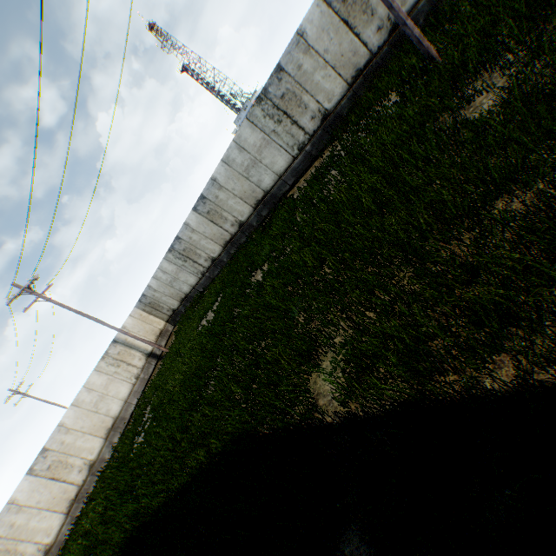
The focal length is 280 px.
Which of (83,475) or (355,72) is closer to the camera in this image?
(355,72)

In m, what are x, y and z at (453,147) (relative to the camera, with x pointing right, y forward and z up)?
(3.39, 5.36, 2.52)

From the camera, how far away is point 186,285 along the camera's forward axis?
2098 centimetres

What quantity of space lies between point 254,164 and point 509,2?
10.4 metres

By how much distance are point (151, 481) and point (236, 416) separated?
4583 mm

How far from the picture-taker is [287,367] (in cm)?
548

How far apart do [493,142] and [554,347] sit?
334 centimetres

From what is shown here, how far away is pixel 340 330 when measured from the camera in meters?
5.32

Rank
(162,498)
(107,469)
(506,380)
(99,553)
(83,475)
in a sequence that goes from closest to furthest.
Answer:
(506,380), (162,498), (99,553), (107,469), (83,475)

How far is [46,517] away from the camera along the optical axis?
14.6m

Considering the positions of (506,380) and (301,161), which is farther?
(301,161)

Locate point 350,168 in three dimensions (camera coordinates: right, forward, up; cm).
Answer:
(219, 839, 332)

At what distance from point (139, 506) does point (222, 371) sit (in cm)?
449

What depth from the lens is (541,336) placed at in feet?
8.05

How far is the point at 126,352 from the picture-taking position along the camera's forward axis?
2128cm

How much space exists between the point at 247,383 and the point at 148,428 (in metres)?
8.35

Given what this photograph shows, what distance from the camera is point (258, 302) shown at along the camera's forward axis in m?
9.23

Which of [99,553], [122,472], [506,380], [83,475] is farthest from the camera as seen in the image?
[83,475]

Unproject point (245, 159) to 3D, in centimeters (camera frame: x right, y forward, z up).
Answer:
(-165, 1404, 599)

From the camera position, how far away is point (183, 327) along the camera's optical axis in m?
18.6

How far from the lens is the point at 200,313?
55.0ft

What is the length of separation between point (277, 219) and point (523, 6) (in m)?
8.52

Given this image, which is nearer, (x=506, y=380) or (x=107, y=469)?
(x=506, y=380)
